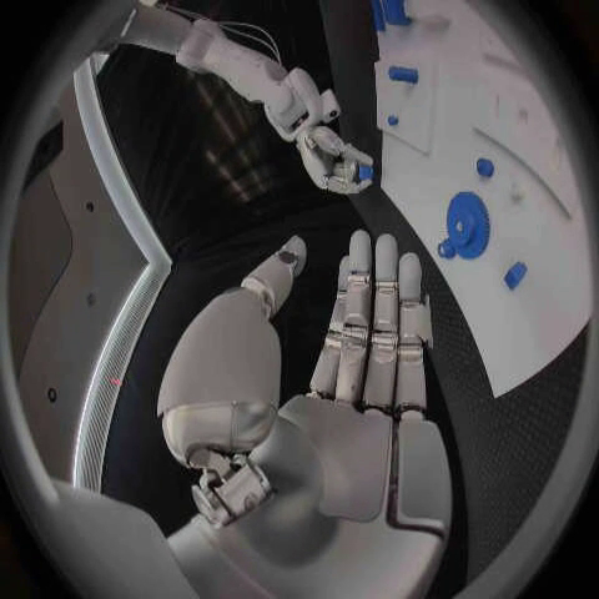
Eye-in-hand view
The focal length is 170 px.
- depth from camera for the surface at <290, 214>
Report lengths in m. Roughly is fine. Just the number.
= 1.3
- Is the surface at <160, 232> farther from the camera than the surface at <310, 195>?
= Yes
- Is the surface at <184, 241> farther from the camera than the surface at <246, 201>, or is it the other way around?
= surface at <184, 241>
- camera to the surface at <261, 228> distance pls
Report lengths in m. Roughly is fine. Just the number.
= 1.4
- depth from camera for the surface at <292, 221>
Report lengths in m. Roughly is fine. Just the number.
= 1.3
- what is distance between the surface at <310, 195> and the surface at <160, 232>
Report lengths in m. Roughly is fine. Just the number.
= 1.6
